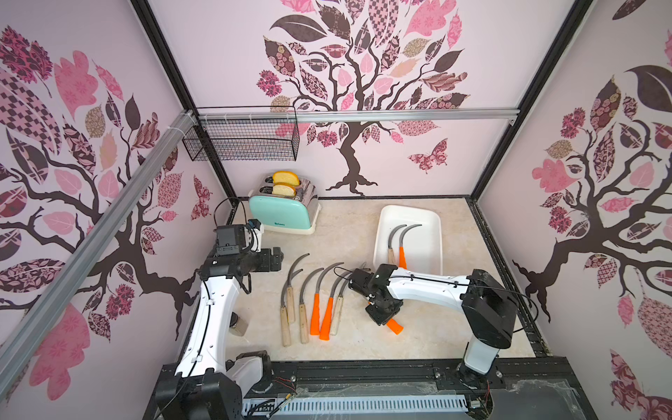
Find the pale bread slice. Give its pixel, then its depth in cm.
(280, 190), 99.9 cm
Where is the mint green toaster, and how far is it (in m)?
(298, 214), 1.011 m
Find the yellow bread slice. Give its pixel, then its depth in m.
(295, 181), 1.035 m
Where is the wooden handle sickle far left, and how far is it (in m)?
(285, 324), 0.845 m
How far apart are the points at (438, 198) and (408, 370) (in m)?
0.774
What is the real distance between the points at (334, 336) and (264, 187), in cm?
62.5
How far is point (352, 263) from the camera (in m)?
1.007
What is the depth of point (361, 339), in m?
0.830
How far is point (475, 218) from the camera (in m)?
1.185
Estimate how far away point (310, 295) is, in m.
0.925
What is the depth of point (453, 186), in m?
1.256
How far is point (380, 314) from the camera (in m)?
0.749
